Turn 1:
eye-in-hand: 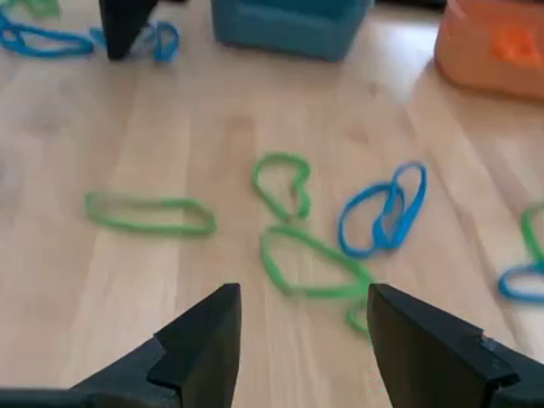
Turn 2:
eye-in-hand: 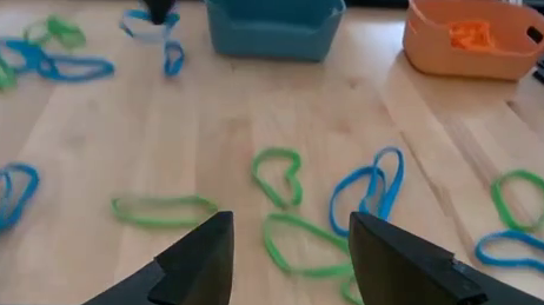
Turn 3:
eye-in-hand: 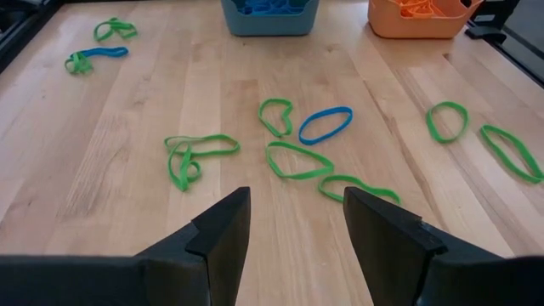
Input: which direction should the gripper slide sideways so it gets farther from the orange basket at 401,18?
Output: Left.
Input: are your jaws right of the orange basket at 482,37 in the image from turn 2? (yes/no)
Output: No.
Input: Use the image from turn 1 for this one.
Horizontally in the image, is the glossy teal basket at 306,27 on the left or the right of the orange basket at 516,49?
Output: Left.
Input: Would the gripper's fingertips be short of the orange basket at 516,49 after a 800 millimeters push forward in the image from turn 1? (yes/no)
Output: No.
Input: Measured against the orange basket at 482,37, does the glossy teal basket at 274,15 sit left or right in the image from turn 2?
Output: Left.
